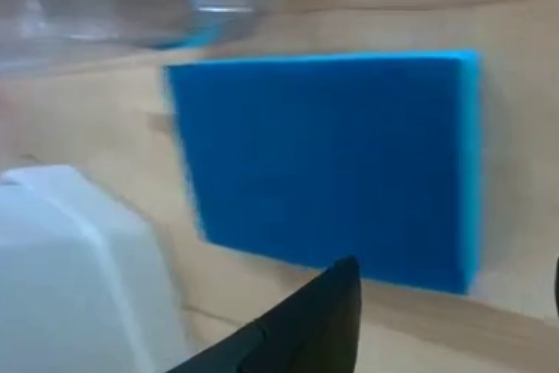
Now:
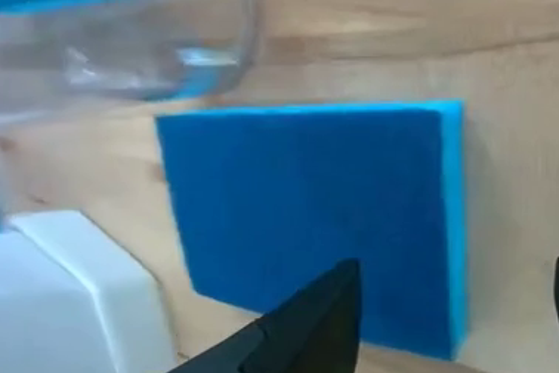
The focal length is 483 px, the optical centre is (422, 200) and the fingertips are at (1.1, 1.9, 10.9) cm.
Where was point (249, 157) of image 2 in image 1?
[267, 105]
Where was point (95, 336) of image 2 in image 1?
[101, 287]
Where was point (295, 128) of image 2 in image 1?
[311, 77]
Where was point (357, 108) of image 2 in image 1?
[374, 58]
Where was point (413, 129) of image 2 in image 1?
[429, 80]
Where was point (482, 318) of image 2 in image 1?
[494, 259]
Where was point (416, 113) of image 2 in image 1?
[433, 63]
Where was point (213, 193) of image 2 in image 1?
[228, 141]
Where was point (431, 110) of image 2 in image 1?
[449, 61]
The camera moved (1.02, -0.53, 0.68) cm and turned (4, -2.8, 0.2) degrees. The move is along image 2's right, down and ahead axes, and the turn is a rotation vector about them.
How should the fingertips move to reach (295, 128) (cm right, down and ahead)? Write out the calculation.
In image 1: (311, 77)
Lens distortion: small
Corrected for the turn = (311, 77) rotated by (-4, 2.8, -0.2) degrees = (337, 114)
Shift in x = 337 - 295 = 42 px
Pixels from centre = 337 - 422 = -85 px
Depth = (focal length * move right - pixels from centre * move ahead) / shift = (483 * 1.02 - (-85) * 0.68) / 42 = (492.66 - (-57.8)) / 42 = 550.46 / 42 = 13.1 cm
Right of the camera = (x - centre x) * depth / focal length = (295 - 422) * 13.1 / 483 = -3.4 cm
Down from the camera = (y - centre y) * depth / focal length = (128 - 200) * 13.1 / 483 = -2.0 cm
Offset = (right, down, depth) - fingertips = (-3.4, -2.0, 13.1) - (1.1, 1.9, 10.9) = (-4.5, -3.9, 2.2) cm
Would the fingertips close on that exact spot? no
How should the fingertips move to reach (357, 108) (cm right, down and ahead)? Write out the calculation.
In image 1: (374, 58)
Lens distortion: small
Corrected for the turn = (374, 58) rotated by (-4, 2.8, -0.2) degrees = (398, 95)
Shift in x = 398 - 357 = 41 px
Pixels from centre = 398 - 422 = -24 px
Depth = (focal length * move right - pixels from centre * move ahead) / shift = (483 * 1.02 - (-24) * 0.68) / 41 = (492.66 - (-16.32)) / 41 = 508.98 / 41 = 12.4 cm
Right of the camera = (x - centre x) * depth / focal length = (357 - 422) * 12.4 / 483 = -1.7 cm
Down from the camera = (y - centre y) * depth / focal length = (108 - 200) * 12.4 / 483 = -2.4 cm
Offset = (right, down, depth) - fingertips = (-1.7, -2.4, 12.4) - (1.1, 1.9, 10.9) = (-2.8, -4.3, 1.5) cm
Would the fingertips close on that exact spot? no
